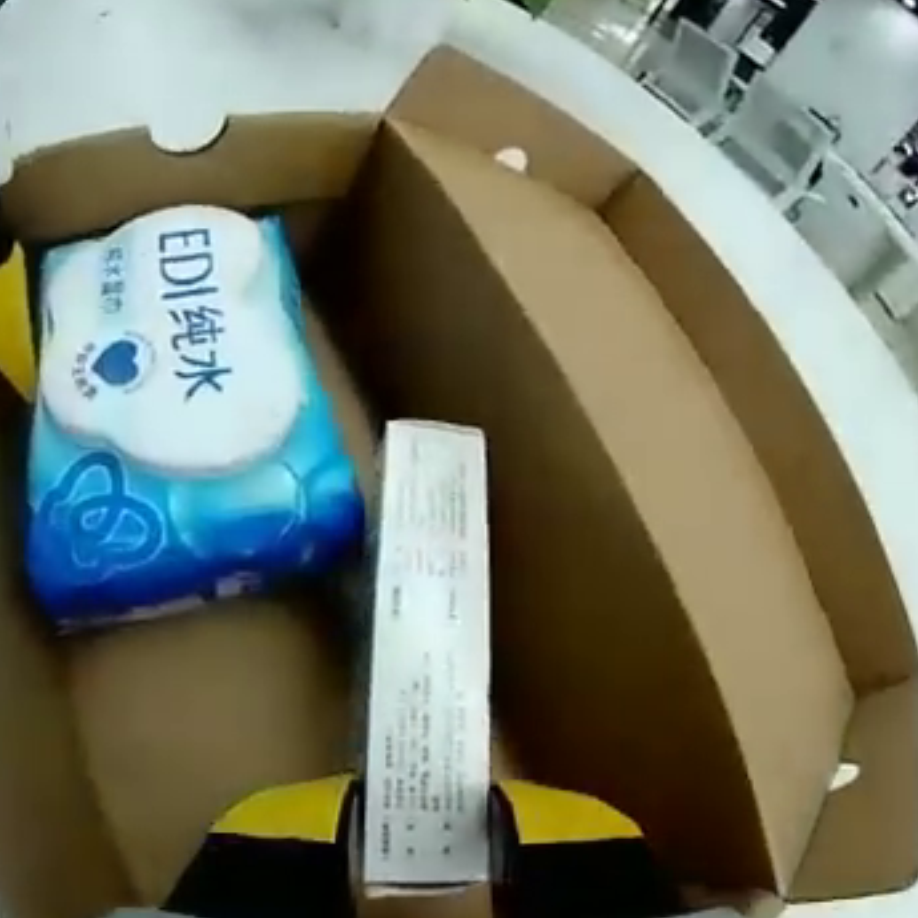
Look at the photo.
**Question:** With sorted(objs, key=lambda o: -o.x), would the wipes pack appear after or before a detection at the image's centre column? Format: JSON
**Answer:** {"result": "after"}

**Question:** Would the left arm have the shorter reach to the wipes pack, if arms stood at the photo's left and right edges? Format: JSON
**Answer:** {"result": "yes"}

